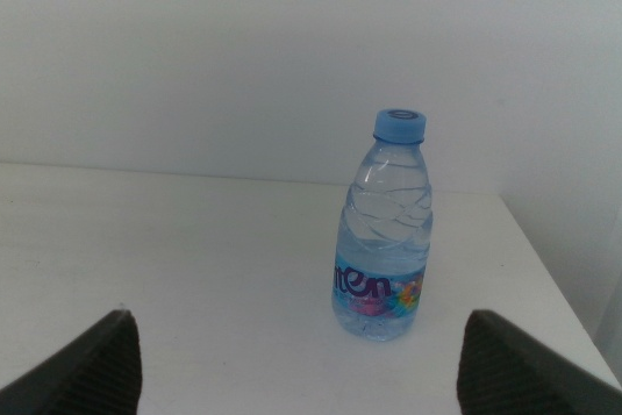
Operator: How far ahead, along the approach direction, is the bottle from the gripper fingers?
Robot: Around 22.2 cm to go.
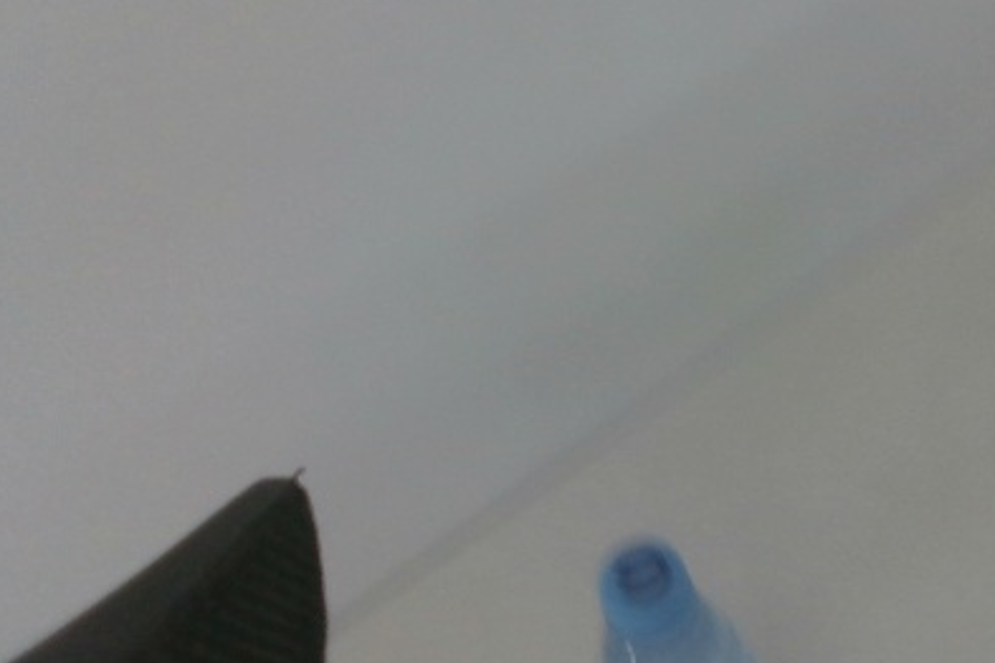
Operator: How far ahead, along the approach direction, is the bottle from the gripper fingers?
Robot: Around 24.0 cm to go.
